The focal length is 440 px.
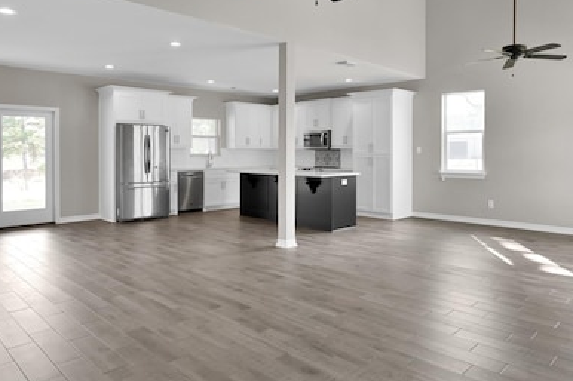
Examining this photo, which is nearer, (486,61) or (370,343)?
(370,343)

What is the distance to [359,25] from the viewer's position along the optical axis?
6.32 meters

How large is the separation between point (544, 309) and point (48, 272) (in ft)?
15.2

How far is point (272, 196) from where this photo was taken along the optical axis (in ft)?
25.9

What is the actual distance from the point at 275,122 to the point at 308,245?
5653 millimetres

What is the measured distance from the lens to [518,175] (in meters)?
6.75

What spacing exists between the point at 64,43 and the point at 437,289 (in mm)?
5350

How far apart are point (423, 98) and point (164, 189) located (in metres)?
5.17

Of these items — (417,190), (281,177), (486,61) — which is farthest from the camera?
(417,190)

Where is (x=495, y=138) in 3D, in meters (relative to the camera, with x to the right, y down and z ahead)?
(3.44, -0.86, 6.98)

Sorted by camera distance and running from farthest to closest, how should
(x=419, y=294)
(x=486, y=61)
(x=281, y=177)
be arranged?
(x=486, y=61), (x=281, y=177), (x=419, y=294)

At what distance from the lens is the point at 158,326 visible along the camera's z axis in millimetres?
3218

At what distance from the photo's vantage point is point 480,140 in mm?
7238

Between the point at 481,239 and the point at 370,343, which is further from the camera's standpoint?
the point at 481,239

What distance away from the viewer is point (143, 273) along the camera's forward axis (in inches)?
181

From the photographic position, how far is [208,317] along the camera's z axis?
337cm

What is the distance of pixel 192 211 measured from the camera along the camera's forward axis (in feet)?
30.6

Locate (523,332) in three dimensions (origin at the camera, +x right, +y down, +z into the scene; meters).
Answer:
(1.62, 0.97, 2.99)

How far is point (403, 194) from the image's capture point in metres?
8.01

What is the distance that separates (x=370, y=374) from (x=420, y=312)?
108cm

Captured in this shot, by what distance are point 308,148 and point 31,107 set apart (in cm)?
530

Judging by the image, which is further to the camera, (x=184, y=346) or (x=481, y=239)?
(x=481, y=239)

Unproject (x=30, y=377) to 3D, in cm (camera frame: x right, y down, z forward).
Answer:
(-137, 100, 255)
